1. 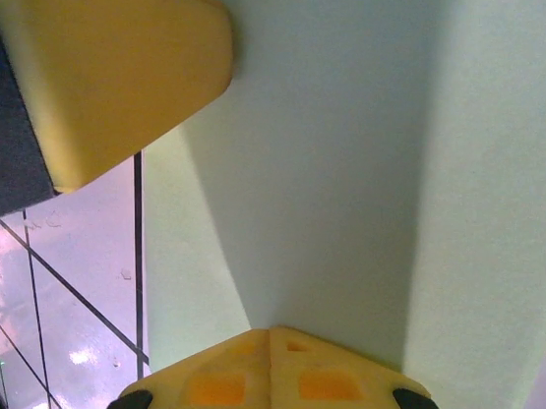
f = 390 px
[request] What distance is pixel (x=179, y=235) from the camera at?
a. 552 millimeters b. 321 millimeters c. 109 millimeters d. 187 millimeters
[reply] c.
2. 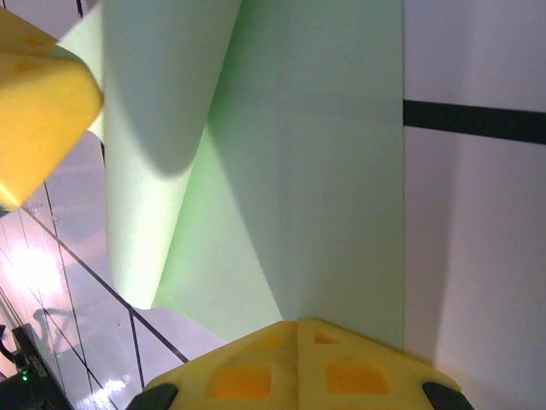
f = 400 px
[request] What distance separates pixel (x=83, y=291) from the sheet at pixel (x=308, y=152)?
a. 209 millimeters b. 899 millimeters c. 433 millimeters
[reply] a.
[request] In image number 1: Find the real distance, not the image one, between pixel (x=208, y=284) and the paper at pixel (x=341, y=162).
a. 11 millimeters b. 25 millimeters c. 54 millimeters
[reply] c.
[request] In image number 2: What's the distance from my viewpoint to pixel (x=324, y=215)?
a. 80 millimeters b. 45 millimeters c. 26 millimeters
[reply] a.
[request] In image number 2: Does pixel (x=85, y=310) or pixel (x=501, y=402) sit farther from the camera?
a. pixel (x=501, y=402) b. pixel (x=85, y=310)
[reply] b.
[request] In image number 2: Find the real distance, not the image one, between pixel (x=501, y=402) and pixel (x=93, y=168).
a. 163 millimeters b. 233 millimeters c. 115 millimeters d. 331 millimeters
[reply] a.
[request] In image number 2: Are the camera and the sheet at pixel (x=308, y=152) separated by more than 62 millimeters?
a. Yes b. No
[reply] a.
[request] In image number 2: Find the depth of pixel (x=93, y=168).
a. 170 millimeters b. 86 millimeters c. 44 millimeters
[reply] a.
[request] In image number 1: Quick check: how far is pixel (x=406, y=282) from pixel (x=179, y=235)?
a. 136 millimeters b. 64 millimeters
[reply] b.
